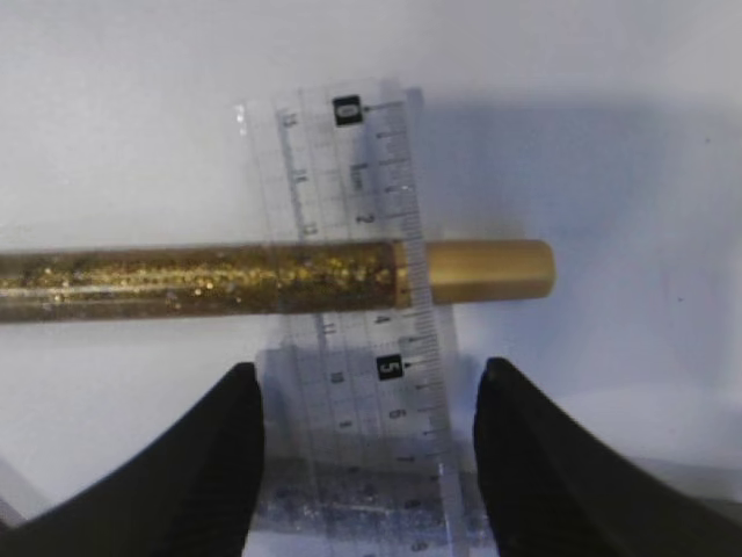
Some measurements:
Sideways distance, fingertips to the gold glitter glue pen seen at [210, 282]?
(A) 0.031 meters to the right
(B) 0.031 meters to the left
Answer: (B)
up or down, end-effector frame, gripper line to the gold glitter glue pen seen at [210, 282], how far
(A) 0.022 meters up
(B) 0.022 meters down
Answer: (A)
